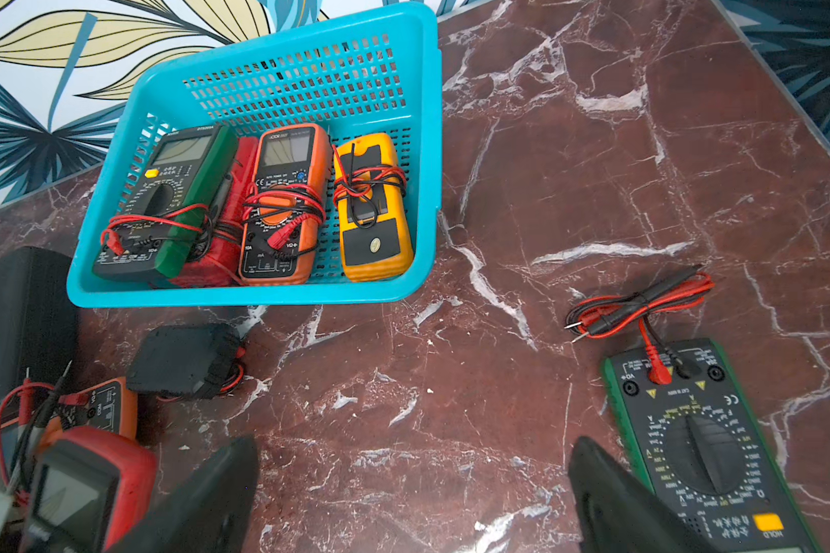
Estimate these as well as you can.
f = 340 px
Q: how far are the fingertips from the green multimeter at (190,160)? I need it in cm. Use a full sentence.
The distance from the fingertips to the green multimeter at (190,160) is 36.6 cm.
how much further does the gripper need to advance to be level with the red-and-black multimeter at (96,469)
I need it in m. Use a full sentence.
For the fingertips to be even with the red-and-black multimeter at (96,469), the arm must advance 0.086 m.
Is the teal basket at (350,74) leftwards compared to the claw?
Yes
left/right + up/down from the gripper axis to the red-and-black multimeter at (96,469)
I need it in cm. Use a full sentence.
In the tool frame, pointing the fingers straight at the red-and-black multimeter at (96,469) calls for a shift of 21.6 cm left and 13.8 cm down.
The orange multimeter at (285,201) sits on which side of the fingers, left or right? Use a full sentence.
Horizontally, the orange multimeter at (285,201) is offset from the gripper to the left.
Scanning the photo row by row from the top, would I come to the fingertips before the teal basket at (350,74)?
No.
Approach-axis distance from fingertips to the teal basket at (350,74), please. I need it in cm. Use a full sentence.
The approach depth from the fingertips to the teal basket at (350,74) is about 35.3 cm.
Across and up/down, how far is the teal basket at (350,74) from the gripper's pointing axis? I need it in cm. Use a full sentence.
To line the gripper up with the teal basket at (350,74) in its own frame, it should move 6.6 cm left and 8.9 cm up.
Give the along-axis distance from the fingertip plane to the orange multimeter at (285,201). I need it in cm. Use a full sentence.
Along the gripper's pointing direction, the orange multimeter at (285,201) lies ahead of the fingertips by 27.6 cm.
